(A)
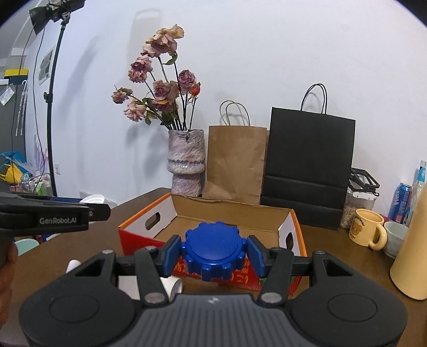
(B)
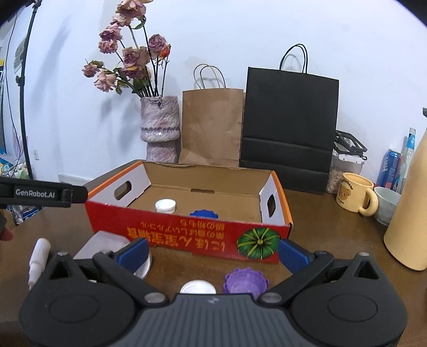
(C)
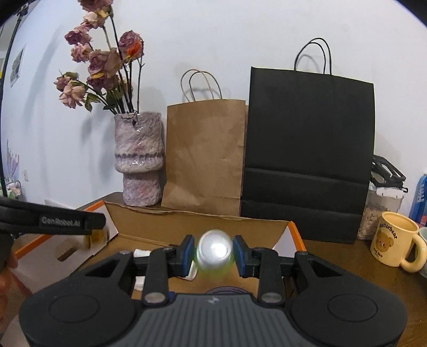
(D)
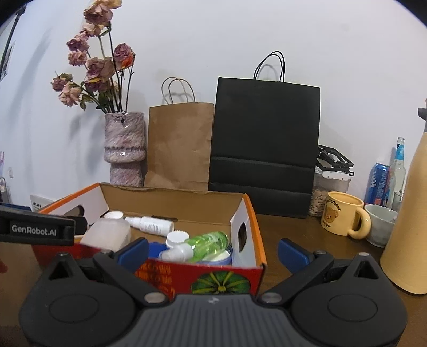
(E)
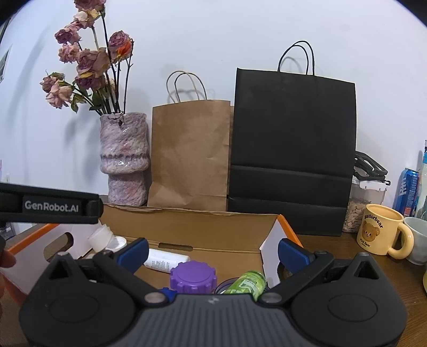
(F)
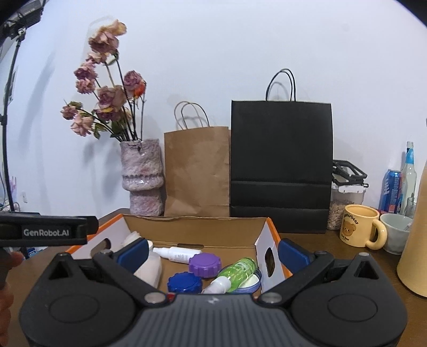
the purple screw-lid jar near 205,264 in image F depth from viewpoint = 299mm
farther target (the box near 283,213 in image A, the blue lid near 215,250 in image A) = The box
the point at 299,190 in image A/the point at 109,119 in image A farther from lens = The point at 109,119 in image A
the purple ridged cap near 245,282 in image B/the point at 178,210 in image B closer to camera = The purple ridged cap near 245,282 in image B
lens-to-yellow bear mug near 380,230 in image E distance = 269mm
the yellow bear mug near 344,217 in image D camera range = 363mm
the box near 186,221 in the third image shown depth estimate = 311mm
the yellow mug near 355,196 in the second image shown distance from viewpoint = 407mm
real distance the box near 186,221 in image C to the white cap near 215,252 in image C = 185mm
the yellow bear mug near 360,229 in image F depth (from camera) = 352mm
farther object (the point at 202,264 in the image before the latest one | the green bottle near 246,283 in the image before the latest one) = The point at 202,264 in the image before the latest one
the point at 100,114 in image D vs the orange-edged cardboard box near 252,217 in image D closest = The orange-edged cardboard box near 252,217 in image D
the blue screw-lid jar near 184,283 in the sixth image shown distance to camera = 275mm
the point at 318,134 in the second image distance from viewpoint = 459mm
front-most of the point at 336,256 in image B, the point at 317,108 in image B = The point at 336,256 in image B
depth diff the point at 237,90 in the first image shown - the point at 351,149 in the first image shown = 187mm
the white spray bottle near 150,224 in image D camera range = 336mm
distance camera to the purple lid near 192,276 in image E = 205mm
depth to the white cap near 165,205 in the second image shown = 389mm
